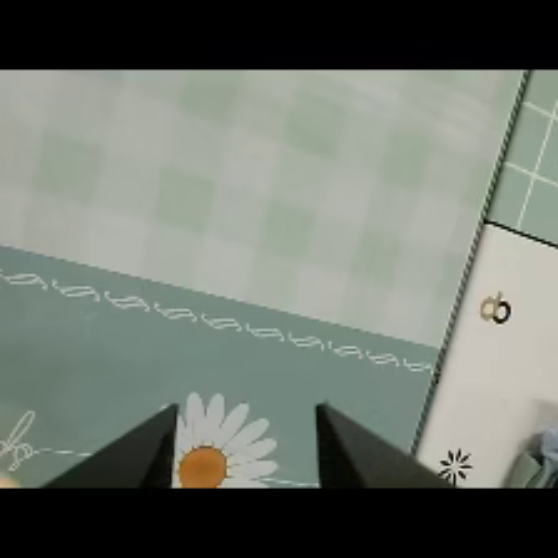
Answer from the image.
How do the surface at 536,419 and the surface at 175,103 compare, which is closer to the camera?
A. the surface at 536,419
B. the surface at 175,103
B
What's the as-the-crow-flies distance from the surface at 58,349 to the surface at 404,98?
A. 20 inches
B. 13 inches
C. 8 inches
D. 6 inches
B
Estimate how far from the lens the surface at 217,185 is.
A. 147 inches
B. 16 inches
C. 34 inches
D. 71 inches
B
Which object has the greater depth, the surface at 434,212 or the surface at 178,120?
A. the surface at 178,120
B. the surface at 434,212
B
